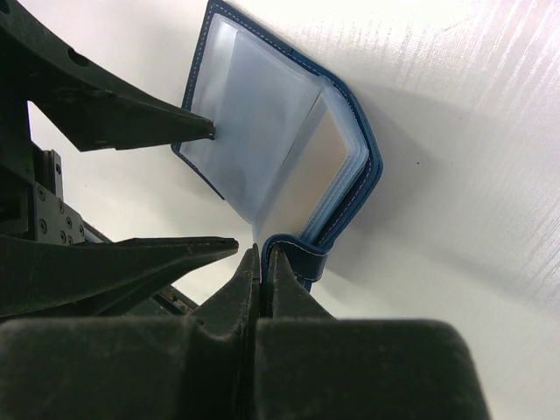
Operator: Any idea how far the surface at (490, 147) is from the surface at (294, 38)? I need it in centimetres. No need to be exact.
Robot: about 11 cm
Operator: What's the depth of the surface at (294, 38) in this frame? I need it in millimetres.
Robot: about 172 mm
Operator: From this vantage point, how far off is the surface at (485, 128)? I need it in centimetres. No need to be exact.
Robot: about 14 cm
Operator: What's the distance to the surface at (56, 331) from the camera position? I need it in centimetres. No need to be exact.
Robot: about 3 cm
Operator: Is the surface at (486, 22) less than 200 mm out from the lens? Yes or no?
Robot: yes
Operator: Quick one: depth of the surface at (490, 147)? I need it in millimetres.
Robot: about 142 mm
